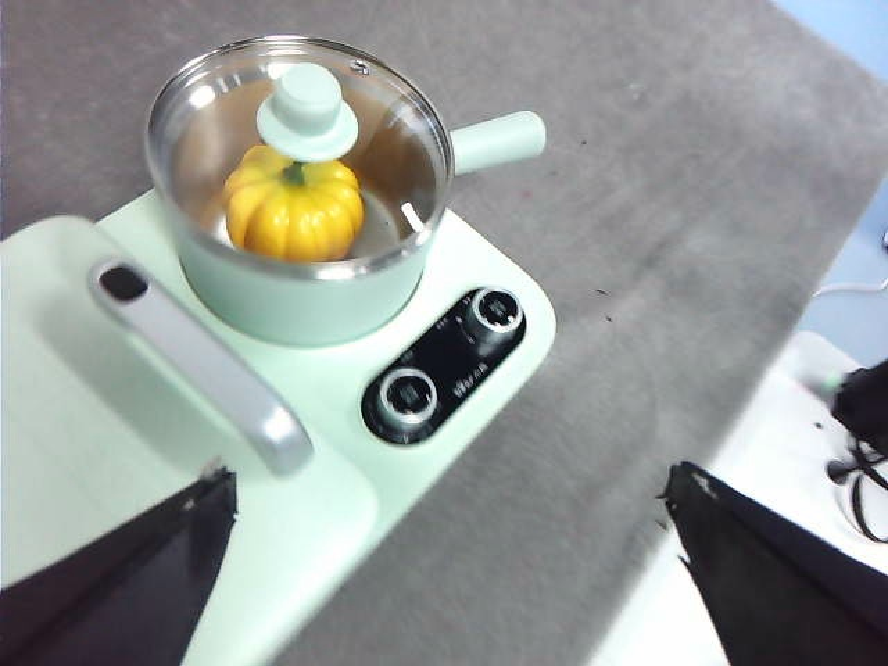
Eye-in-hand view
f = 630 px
Operator: As seen in the frame, should the pumpkin be carried up or down to reach the knob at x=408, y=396?
Robot: down
Operator: Does the knob have a width smaller than 7.5 cm? (yes/no)
Robot: yes
